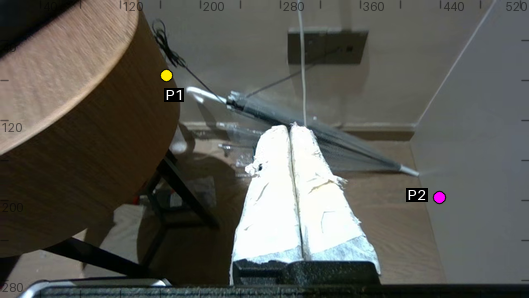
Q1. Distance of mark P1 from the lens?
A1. 39.5 cm

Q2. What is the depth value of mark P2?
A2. 69.8 cm

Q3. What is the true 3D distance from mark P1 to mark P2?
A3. 72.1 cm

